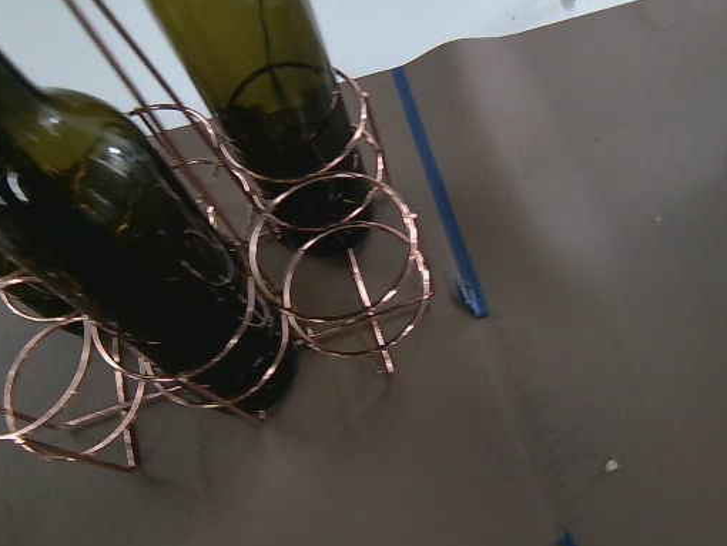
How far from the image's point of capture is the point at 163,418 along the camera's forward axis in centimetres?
44.2

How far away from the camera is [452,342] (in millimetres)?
428

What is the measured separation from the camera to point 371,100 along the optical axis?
0.521 m

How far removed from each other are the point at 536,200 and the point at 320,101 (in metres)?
0.180

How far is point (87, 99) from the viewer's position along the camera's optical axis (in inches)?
10.32

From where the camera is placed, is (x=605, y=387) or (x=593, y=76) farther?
(x=593, y=76)

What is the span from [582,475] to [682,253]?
6.27 inches

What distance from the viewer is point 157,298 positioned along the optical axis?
0.980ft

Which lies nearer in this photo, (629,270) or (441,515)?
(441,515)

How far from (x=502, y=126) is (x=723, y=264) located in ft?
0.589

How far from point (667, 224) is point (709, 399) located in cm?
11.8

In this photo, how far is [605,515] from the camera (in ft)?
1.216

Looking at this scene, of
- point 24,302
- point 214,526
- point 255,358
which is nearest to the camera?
point 255,358

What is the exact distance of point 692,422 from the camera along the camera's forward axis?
382mm

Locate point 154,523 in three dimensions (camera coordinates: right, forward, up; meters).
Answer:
(-0.128, 0.415, -0.154)

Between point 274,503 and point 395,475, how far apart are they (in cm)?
7.6

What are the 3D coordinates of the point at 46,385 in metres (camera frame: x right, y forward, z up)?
(-0.218, 0.467, -0.078)

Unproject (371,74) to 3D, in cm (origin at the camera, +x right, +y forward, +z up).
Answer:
(0.6, 53.1, 15.9)

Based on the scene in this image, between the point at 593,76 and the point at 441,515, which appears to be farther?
the point at 593,76

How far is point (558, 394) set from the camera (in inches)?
15.85

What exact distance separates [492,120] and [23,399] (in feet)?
1.271

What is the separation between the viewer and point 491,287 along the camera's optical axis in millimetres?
439

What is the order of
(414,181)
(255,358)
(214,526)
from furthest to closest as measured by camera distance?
(414,181), (214,526), (255,358)
